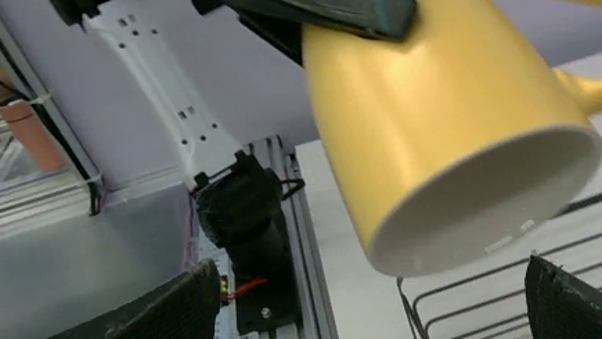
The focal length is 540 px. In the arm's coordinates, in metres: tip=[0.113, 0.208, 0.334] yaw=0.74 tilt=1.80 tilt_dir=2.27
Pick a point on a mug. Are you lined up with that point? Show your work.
Mug: at (450, 129)
Going straight down, the gripper lands: below the image
Error right in the image ≈ 0.028 m
Error up in the image ≈ 0.014 m
Image right, in the arm's axes = (cos(yaw), sin(yaw)) = (cos(0.74), sin(0.74)) = (0.738, 0.674)
Image up, in the arm's axes = (-sin(yaw), cos(yaw)) = (-0.674, 0.738)
Move = error right × image right + error up × image up = 0.028 × (0.738, 0.674) + 0.014 × (-0.674, 0.738) = (0.011, 0.029) m
Goal = tip + move = (0.113, 0.208) + (0.011, 0.029) = (0.124, 0.237) m
Length of the move = √(0.011² + 0.029²) = 0.031 m
Lined up (within 0.02 m)? 0.031 ≥ 0.02, so no
